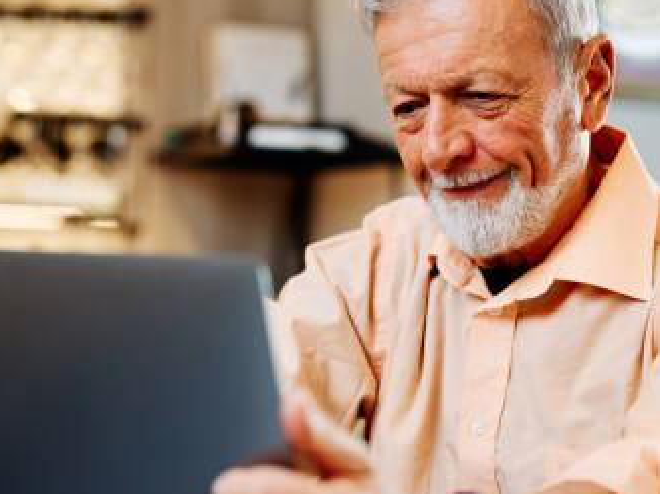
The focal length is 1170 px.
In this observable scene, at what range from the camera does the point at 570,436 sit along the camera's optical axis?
1.29 meters

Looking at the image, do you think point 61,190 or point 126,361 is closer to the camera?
point 126,361

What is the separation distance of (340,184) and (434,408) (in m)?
3.12

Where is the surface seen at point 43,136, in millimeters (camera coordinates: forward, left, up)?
(4378, 1077, 418)

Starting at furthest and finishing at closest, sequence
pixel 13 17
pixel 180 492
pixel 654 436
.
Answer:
pixel 13 17, pixel 654 436, pixel 180 492

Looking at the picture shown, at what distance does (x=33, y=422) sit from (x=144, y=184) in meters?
3.63

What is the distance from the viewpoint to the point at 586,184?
57.0 inches

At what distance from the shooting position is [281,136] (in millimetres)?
4140

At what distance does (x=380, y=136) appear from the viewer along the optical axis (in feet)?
13.6

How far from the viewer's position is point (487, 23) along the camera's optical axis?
1.29m

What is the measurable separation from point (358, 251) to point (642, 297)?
0.41m

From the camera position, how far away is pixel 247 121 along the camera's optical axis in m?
4.13

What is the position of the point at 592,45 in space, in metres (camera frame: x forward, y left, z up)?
(1.40, -0.30, 0.23)

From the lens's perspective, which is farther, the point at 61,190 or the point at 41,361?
the point at 61,190

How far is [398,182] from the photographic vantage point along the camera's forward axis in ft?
13.3

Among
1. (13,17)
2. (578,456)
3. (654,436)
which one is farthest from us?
(13,17)

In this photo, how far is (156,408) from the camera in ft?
2.59

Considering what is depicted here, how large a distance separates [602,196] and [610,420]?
0.25 meters

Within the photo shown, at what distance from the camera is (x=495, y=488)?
1302mm

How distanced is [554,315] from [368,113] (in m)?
2.94

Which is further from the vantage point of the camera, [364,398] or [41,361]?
[364,398]

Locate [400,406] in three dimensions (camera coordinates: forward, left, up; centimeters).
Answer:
(141, -8, -19)

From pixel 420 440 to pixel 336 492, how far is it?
2.27ft
